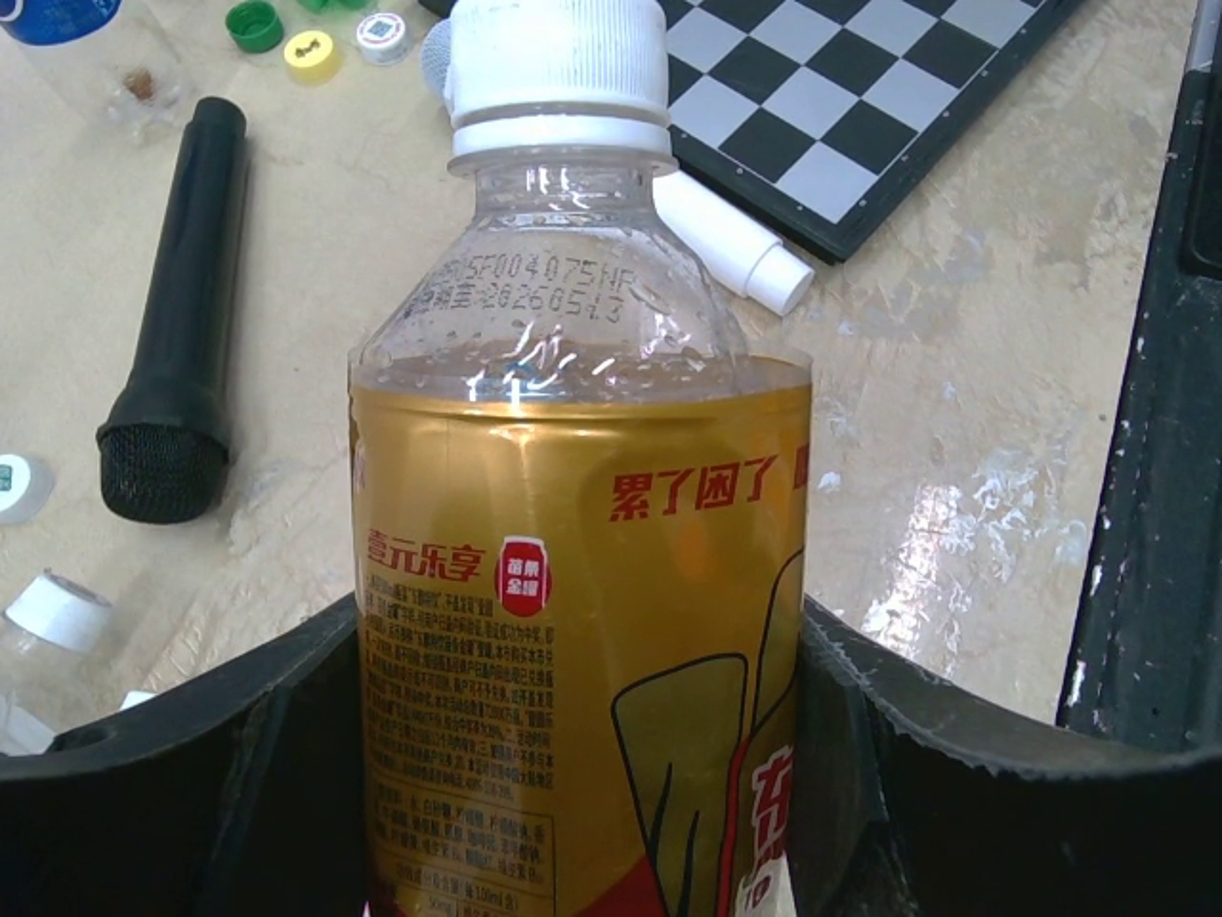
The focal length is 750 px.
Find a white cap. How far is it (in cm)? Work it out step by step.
Position in the image: (592, 56)
Endpoints: (449, 78), (667, 78)
Size in pixels = 667 - 449 = 218 px
True size ≈ 2.8 cm
Distance = focal length · true size / size in pixels = 750 · 2.8 / 218 = 9.6 cm
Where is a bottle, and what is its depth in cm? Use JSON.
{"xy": [579, 449], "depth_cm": 8.3}
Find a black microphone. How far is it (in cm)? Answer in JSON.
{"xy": [163, 440], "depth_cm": 29.9}
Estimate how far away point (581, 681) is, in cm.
8.7
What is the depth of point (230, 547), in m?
0.325
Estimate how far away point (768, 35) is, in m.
0.389
